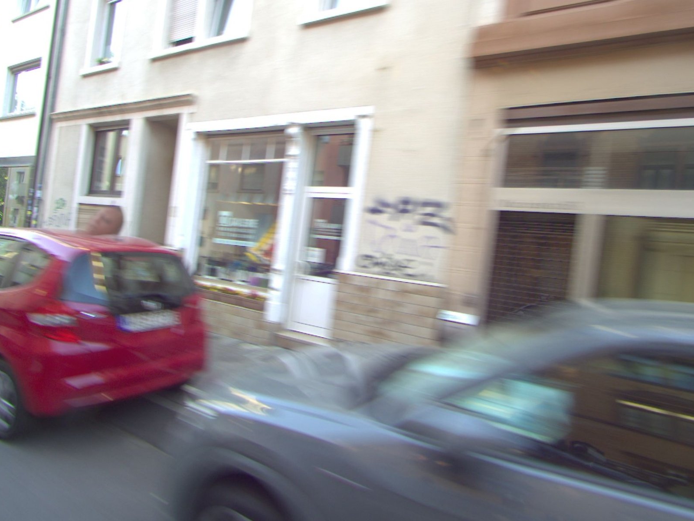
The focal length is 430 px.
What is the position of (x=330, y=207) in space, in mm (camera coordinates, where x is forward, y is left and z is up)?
(11755, 462, 1395)

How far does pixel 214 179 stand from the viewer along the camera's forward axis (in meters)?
8.30

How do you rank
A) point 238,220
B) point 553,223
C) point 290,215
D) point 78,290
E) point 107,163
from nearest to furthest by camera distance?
1. point 78,290
2. point 553,223
3. point 290,215
4. point 238,220
5. point 107,163

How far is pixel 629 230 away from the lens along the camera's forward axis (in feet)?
15.3

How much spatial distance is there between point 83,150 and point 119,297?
8.01 meters

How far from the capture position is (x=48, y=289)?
9.96 feet

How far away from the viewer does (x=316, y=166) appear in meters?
7.01

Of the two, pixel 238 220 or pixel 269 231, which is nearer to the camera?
pixel 269 231

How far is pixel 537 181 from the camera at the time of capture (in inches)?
194

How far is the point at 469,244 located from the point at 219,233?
5.42 metres

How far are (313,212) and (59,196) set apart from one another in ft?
22.9

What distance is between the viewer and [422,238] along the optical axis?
5.43 meters

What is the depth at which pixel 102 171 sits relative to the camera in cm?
999

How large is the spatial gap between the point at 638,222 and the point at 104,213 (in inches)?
371

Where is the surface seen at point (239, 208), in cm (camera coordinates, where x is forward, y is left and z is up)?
(921, 232, 109)

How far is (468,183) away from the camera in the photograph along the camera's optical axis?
520 centimetres

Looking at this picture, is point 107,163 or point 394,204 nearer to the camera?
point 394,204

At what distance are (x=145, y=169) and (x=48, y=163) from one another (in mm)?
3688

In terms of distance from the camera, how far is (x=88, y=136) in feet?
31.8

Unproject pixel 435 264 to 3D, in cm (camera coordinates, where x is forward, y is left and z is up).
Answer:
(532, -109, -4)

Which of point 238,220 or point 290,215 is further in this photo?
point 238,220

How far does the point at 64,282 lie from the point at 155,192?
639cm

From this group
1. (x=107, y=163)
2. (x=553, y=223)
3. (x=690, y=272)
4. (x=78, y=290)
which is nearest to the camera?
(x=78, y=290)
